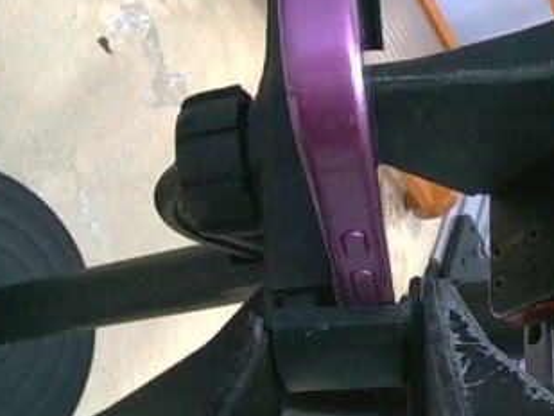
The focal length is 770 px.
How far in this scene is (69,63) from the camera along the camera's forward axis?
1.117 ft

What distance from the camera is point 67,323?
0.24 metres

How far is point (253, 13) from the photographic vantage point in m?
0.46

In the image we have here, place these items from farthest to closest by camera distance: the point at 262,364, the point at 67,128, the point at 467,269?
the point at 467,269, the point at 67,128, the point at 262,364

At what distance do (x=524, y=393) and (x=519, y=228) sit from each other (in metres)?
0.12

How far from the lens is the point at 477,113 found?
18.6 centimetres

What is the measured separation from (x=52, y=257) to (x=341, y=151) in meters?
0.23

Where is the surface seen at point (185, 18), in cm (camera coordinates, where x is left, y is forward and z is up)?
(4.6, 40.6, 9.8)

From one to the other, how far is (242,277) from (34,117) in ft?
0.55

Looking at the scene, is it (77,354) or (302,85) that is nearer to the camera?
(302,85)

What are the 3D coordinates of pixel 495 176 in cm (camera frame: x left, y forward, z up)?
(-6.2, 21.2, 0.9)

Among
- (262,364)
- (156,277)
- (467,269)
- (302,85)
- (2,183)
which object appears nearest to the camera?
(302,85)

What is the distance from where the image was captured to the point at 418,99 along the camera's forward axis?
7.18 inches

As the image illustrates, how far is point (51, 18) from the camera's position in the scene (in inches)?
13.23

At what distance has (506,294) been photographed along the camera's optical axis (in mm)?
202

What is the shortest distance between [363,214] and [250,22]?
366 mm

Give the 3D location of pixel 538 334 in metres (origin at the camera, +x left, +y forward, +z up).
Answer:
(-0.070, 0.200, -0.034)

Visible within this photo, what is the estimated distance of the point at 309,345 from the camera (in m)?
0.12

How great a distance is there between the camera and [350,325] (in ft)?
0.40

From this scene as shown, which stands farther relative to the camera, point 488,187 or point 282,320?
point 488,187

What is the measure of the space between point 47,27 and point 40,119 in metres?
0.04

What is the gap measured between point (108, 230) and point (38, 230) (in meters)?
0.04
